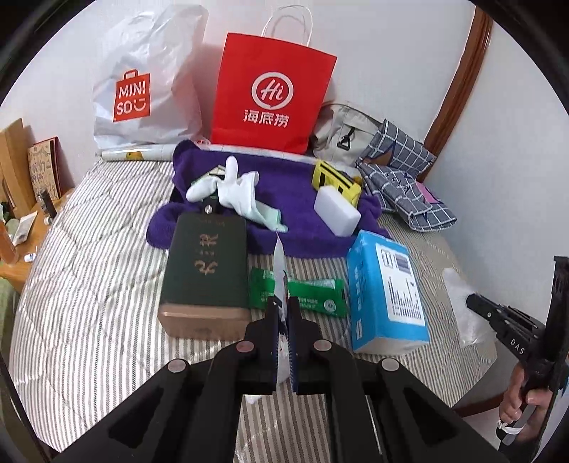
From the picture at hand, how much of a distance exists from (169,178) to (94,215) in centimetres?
15.5

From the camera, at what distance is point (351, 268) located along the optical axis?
303 millimetres

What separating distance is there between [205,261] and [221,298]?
0.04 metres

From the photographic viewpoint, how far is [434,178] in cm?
63.9

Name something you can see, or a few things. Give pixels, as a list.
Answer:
- striped bed (88, 270)
- thin white packet (280, 270)

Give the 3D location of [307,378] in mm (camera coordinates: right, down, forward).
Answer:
(9, 42, 62)

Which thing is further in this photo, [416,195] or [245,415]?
[416,195]

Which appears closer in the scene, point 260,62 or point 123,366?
point 123,366

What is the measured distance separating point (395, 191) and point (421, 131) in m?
0.44

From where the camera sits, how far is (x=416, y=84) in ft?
1.47

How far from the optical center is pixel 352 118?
1.457 feet

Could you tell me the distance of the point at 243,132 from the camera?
1.419 ft

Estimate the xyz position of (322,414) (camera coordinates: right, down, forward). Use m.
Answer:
(0.043, 0.176, 0.179)

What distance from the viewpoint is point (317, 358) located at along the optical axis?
69 millimetres

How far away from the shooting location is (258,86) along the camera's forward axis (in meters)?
0.35

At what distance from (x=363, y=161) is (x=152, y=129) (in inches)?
19.39

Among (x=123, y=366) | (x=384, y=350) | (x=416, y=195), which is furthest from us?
(x=416, y=195)

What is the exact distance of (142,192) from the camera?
12.36 inches
